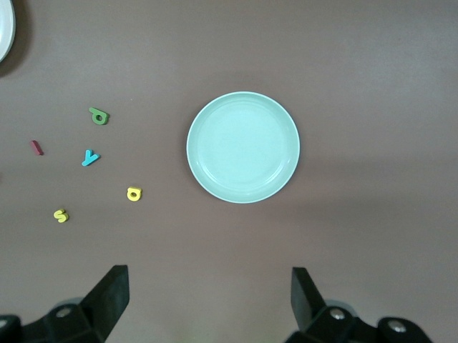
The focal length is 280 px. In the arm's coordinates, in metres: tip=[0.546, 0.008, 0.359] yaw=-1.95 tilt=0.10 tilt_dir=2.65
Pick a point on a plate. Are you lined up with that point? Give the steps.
Plate: pixel (244, 146)
Where the gripper would land: (225, 163)
Offset right in the image ≈ 0.036 m
Offset up in the image ≈ 0.032 m
Image right, in the arm's axes = (cos(yaw), sin(yaw)) = (cos(-1.95), sin(-1.95)) = (-0.370, -0.929)
Image up, in the arm's axes = (-sin(yaw), cos(yaw)) = (0.929, -0.370)
Move = offset right · image right + offset up · image up = 0.036 · (-0.370, -0.929) + 0.032 · (0.929, -0.370) = (0.016, -0.045) m
Target = tip + move = (0.546, 0.008) + (0.016, -0.045) = (0.562, -0.037) m
Length of the move = √(0.016² + (-0.045)²) = 0.048 m
Lined up (within 0.02 m)? 0.048 ≥ 0.02, so no
